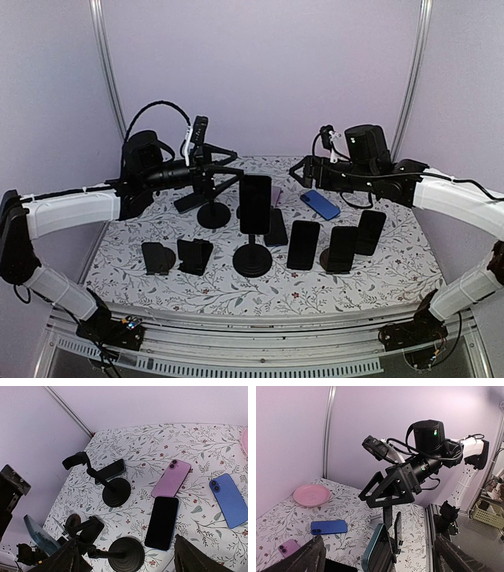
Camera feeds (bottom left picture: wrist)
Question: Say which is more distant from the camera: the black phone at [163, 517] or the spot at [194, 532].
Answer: The black phone at [163, 517].

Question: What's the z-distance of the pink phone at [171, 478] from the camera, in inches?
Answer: 15.1 in.

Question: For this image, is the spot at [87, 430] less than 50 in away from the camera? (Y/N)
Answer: Y.

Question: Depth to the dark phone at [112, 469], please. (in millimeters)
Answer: 532 mm.

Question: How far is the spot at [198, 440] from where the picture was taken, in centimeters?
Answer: 40.7 cm.

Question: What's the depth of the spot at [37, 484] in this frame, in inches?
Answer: 24.6 in.

